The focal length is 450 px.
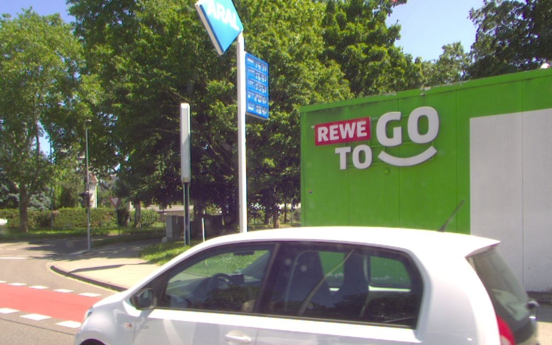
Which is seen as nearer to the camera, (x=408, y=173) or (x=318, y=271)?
(x=318, y=271)

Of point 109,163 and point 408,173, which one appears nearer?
point 408,173

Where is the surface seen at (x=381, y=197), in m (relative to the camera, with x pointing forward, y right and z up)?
(9.26, 2.20, -0.50)

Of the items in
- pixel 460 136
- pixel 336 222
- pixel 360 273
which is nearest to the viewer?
pixel 360 273

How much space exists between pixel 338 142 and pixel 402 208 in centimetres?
195

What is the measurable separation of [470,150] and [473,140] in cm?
18

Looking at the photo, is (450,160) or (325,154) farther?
(325,154)

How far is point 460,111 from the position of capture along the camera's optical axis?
858 centimetres

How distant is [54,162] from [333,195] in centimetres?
4216

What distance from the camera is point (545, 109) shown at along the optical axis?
786cm

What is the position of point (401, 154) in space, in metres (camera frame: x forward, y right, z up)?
(9.09, 2.55, 0.35)

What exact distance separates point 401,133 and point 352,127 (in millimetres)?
1058

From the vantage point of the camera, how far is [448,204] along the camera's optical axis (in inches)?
337

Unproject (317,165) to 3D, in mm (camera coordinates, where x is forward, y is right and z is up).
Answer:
(10107, 933, 129)

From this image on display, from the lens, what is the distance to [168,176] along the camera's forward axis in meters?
24.2

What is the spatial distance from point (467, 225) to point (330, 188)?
292cm

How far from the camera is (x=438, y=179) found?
870cm

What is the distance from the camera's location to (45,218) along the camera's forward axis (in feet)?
188

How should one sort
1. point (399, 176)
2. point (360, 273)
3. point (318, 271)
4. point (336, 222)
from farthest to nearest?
point (336, 222) > point (399, 176) > point (360, 273) > point (318, 271)

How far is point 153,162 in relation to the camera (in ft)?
74.7

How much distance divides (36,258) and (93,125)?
28.7 metres

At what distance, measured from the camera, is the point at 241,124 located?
14.2 meters

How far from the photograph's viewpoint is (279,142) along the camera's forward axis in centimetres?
1757
